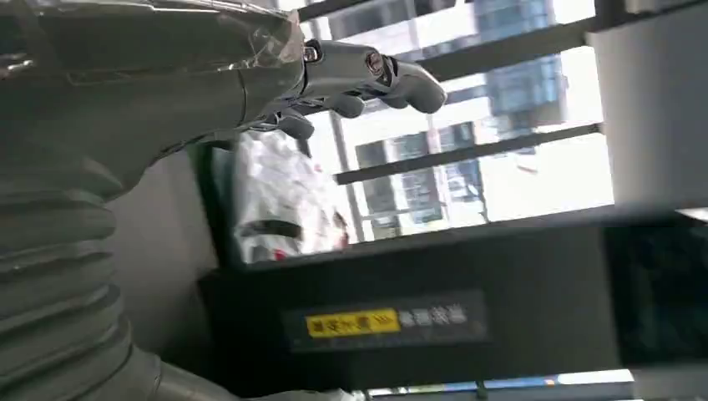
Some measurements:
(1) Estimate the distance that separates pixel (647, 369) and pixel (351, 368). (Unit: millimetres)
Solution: ~221 mm
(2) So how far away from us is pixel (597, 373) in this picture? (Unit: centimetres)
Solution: Depth: 26.6 cm.
